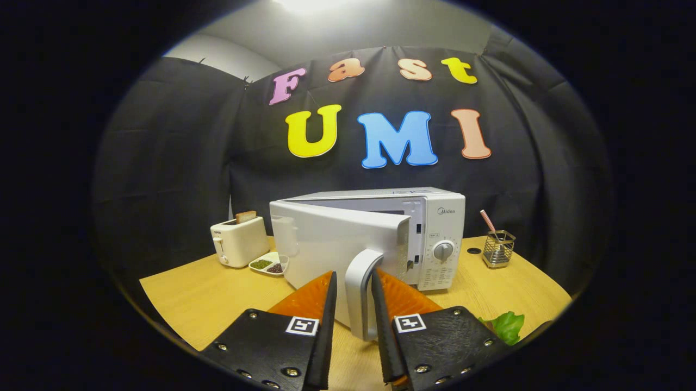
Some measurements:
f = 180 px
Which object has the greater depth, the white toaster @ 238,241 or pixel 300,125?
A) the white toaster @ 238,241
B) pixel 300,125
B)
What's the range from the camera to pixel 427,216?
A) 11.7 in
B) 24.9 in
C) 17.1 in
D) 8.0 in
A)
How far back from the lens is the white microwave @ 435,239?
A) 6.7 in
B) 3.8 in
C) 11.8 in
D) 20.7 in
C)
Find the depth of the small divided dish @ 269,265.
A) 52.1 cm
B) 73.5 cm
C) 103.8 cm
A)
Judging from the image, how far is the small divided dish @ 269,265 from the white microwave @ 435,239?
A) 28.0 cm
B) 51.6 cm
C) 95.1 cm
B)
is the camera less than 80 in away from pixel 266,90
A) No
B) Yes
B)
